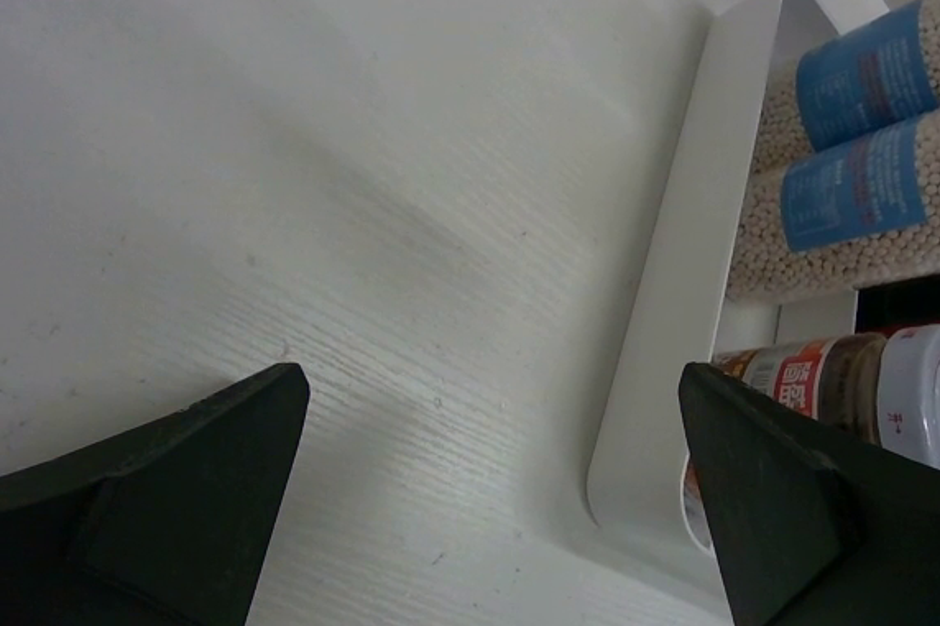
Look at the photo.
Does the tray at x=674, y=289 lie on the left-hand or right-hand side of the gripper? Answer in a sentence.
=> To center on the tray at x=674, y=289, the arm must translate right.
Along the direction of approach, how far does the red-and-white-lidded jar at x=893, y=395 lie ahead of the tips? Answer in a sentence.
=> The remaining forward travel before the fingers are even with the red-and-white-lidded jar at x=893, y=395 is 13mm.
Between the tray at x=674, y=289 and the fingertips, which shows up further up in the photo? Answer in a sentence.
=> In the photo, the tray at x=674, y=289 appears further up.
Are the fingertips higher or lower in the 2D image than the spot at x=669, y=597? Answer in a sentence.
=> In the 2D image, the fingertips appear higher than the spot at x=669, y=597.
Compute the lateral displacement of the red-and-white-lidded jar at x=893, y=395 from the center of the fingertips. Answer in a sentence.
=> To line the gripper up with the red-and-white-lidded jar at x=893, y=395, it needs to move 114mm right.
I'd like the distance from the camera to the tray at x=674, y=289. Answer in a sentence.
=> The distance between the lens and the tray at x=674, y=289 is 238mm.
